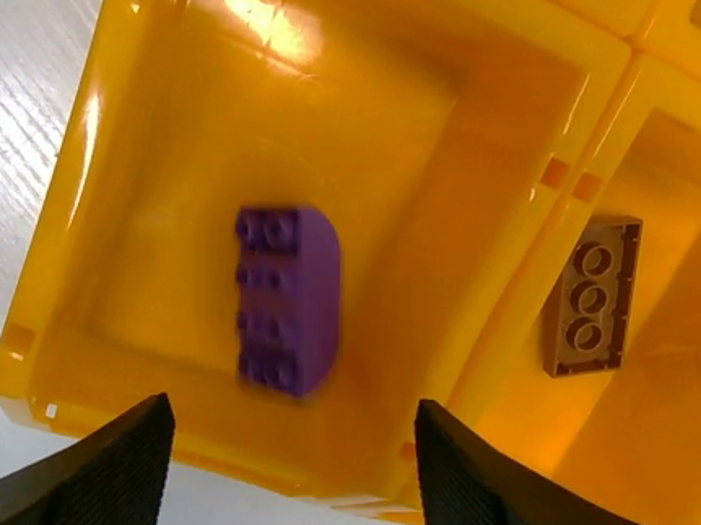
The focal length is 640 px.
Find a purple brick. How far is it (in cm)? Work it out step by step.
Location: (288, 301)
Endpoints: (288, 207), (288, 395)
Apparent span = 395 - 207 = 188 px
Actual span ~ 6.5 cm
Distance from the camera = focal length * actual span / apparent span = 640 * 6.5 / 188 = 22.1 cm
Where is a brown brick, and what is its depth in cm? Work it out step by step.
Location: (594, 298)
Endpoints: (578, 374), (600, 216)
Apparent span = sqrt((600 - 578)**2 + (374 - 216)**2) = 160 px
Actual span ~ 6.6 cm
Distance from the camera = focal length * actual span / apparent span = 640 * 6.6 / 160 = 26.4 cm
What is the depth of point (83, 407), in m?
0.20
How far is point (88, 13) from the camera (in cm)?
20.1
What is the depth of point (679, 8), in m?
0.15
